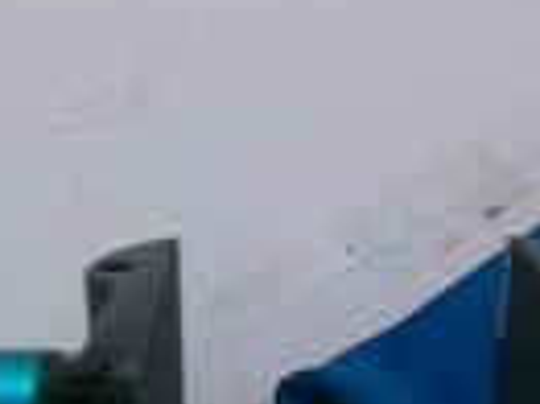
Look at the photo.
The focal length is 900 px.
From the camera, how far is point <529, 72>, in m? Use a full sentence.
Measured from the camera, point <529, 72> is 0.198 metres away.

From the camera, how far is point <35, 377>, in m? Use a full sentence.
Measured from the camera, point <35, 377> is 0.083 metres away.

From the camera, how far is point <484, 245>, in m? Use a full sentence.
Measured from the camera, point <484, 245> is 0.167 metres away.

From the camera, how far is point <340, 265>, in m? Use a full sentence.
Measured from the camera, point <340, 265> is 0.162 metres away.

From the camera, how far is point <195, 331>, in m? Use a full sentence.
Measured from the camera, point <195, 331> is 0.151 metres away.

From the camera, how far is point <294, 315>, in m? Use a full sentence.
Measured from the camera, point <294, 315> is 0.155 metres away.

